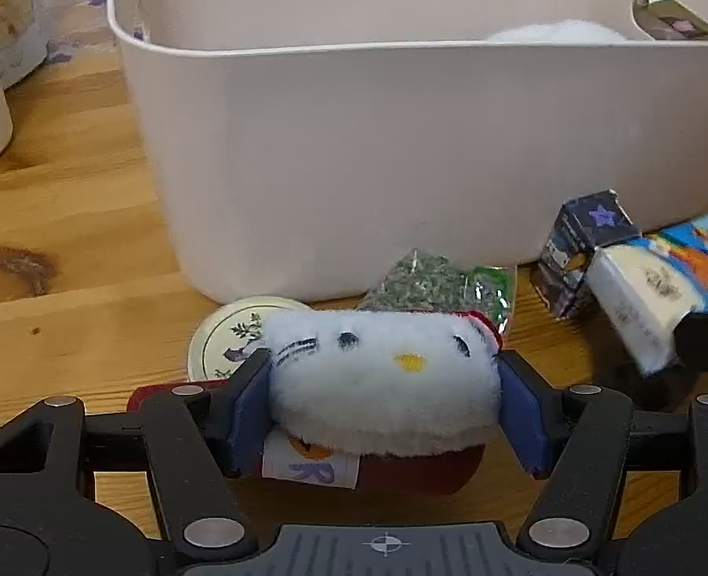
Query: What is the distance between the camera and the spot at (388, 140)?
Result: 6.4 inches
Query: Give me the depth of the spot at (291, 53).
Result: 5.2 inches
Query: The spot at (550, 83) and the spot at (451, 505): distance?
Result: 5.4 inches
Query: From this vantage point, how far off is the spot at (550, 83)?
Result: 6.2 inches
